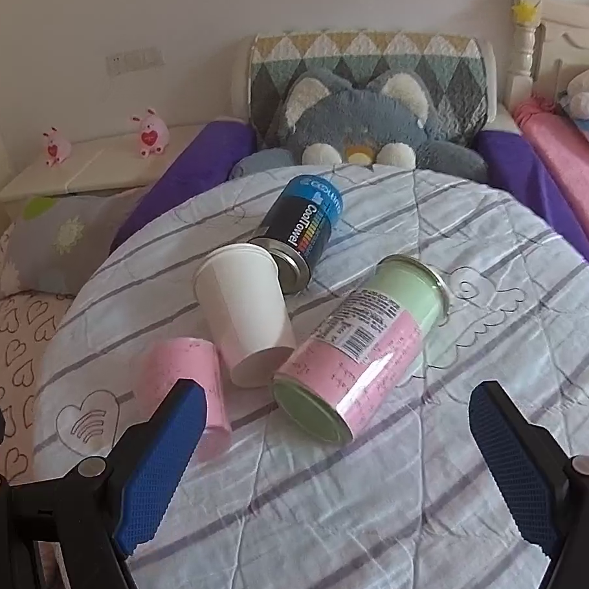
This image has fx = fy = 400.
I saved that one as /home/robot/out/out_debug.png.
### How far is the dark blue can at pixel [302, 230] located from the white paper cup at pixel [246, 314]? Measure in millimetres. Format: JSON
{"answer_mm": 100}

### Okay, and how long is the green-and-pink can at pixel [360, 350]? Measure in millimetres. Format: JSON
{"answer_mm": 147}

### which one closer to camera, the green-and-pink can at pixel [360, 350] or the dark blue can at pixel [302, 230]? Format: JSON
{"answer": "green-and-pink can"}

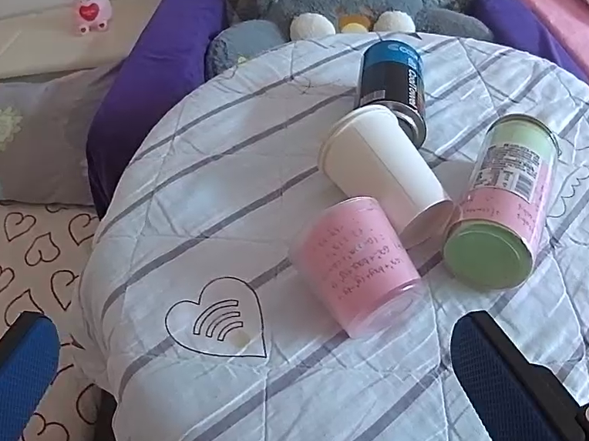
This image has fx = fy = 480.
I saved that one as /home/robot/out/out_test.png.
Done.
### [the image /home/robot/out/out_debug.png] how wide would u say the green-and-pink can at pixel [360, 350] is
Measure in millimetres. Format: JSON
{"answer_mm": 64}

